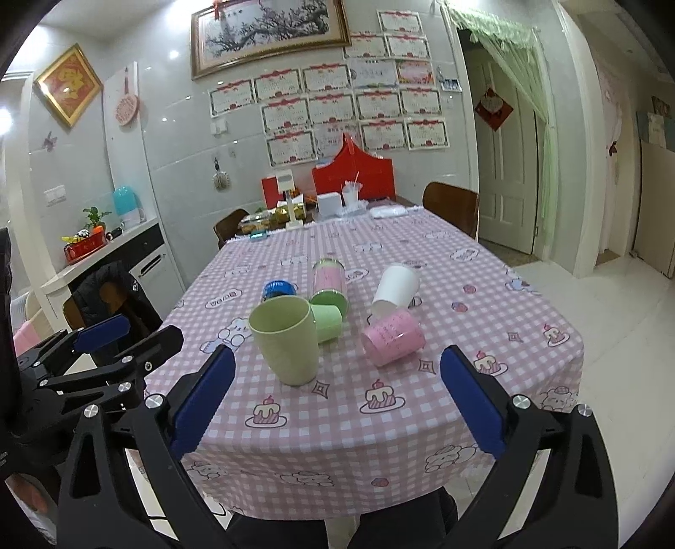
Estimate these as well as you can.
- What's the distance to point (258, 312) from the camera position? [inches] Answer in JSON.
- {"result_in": 13}
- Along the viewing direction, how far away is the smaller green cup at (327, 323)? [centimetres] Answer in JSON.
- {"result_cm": 38}
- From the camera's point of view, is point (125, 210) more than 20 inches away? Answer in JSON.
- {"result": true}
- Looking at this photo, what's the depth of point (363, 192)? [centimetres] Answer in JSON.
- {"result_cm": 129}
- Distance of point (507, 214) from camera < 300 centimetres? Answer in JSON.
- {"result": true}
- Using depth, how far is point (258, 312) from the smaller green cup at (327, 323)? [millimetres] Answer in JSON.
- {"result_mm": 104}
